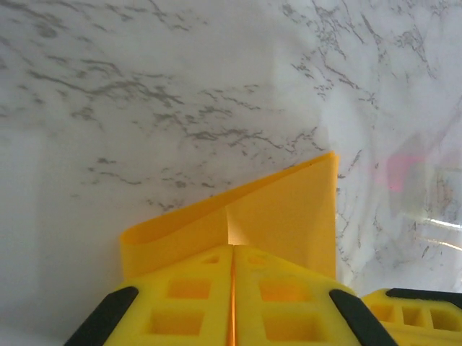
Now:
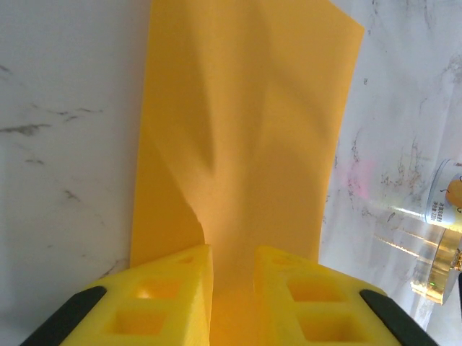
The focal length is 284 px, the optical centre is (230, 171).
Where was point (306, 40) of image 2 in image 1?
[315, 174]
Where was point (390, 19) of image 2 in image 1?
[393, 101]
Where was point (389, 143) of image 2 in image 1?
[411, 196]
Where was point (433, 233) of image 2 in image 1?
out of view
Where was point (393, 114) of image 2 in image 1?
[411, 170]
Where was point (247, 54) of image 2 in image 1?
[267, 219]
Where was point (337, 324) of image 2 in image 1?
on the gripper
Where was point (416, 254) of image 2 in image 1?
out of view
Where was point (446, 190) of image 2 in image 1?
out of view
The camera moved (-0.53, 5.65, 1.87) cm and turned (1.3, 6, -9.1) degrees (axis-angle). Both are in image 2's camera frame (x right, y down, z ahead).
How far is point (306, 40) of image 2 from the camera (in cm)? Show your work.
Match in image 1: (315, 174)
Lens distortion: small
Corrected for the turn = (315, 174) rotated by (-1.3, -6, 9.1) degrees = (282, 191)
Parallax in y = 191 − 40 = 151 px
Pixels from centre = 191 − 171 = 20 px
Depth = (focal length × move down − pixels from centre × move ahead) / parallax = (284 × 5.65 − 20 × 1.87) / 151 = (1604.6 − 37.4) / 151 = 1567.2 / 151 = 10.4 cm
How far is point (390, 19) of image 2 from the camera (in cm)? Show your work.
Match in image 1: (393, 101)
Lens distortion: small
Corrected for the turn = (393, 101) rotated by (-1.3, -6, 9.1) degrees = (363, 134)
Parallax in y = 134 − 19 = 115 px
Pixels from centre = 134 − 171 = -37 px
Depth = (focal length × move down − pixels from centre × move ahead) / parallax = (284 × 5.65 − (-37) × 1.87) / 115 = (1604.6 − (-69.19)) / 115 = 1673.79 / 115 = 14.6 cm
